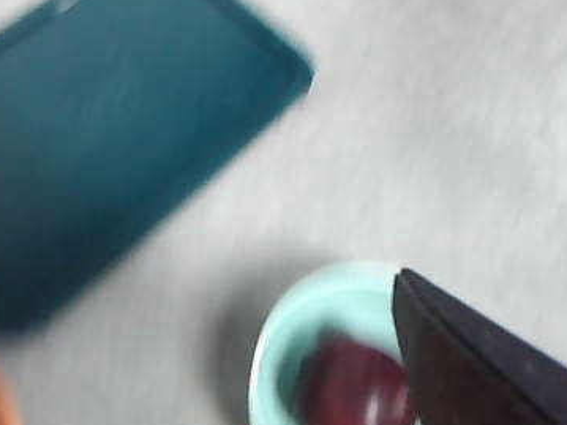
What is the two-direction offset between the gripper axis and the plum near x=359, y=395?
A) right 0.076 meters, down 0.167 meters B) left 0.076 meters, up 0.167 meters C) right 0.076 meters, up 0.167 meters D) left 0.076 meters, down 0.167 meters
A) right 0.076 meters, down 0.167 meters
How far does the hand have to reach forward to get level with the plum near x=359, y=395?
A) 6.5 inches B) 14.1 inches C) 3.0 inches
A) 6.5 inches
